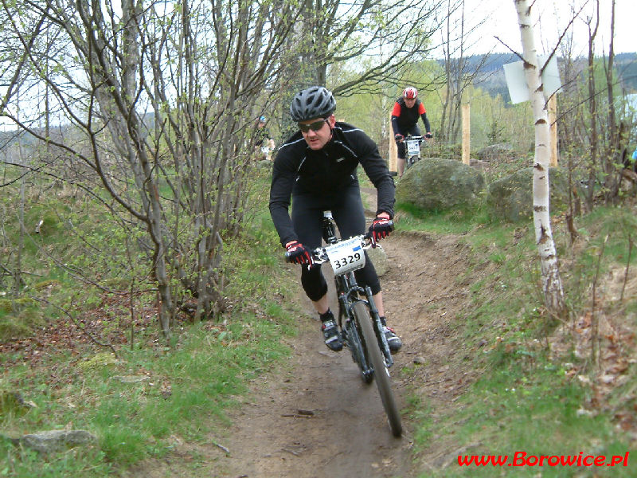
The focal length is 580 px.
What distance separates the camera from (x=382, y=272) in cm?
866

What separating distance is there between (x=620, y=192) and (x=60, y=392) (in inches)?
201

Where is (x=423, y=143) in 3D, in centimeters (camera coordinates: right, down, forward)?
(261, -239, 1444)

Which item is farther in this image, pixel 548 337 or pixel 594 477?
pixel 548 337

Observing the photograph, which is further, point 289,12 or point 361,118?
point 361,118

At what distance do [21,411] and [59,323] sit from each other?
3.43 metres

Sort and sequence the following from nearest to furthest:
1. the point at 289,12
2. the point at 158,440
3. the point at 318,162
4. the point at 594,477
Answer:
the point at 594,477 < the point at 158,440 < the point at 318,162 < the point at 289,12

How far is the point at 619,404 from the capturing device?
291 cm

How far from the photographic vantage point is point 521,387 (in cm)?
363

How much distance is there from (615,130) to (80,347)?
5.61 metres

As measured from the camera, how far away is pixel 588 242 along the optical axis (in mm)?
4969

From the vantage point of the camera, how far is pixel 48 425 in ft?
12.3

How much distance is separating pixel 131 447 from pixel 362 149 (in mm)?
2773

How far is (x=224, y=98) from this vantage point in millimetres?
6035

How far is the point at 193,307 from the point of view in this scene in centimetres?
663

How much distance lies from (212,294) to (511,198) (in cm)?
412

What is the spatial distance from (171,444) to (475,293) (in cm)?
367

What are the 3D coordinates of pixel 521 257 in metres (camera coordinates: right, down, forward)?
(2.12, 0.20, 6.03)

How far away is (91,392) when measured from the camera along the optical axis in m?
4.44

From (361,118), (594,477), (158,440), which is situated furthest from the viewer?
(361,118)

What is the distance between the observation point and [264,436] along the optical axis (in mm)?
4340

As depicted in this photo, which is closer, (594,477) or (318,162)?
(594,477)

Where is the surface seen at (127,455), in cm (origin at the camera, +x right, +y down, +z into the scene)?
(-118, 134, 359)
